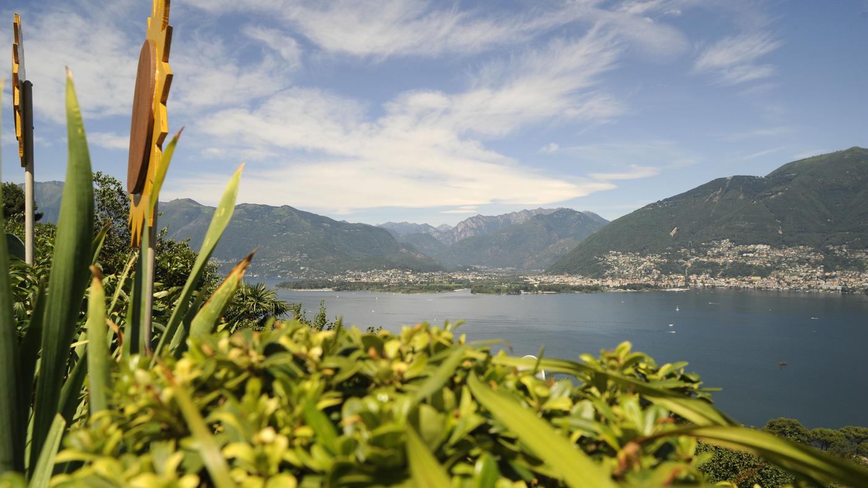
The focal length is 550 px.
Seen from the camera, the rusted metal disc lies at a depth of 1.00 metres.
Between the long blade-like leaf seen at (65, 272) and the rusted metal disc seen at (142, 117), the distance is 0.41 metres.
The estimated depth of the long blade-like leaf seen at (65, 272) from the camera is 0.69 metres.
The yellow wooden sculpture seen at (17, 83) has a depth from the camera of 1.54 metres.
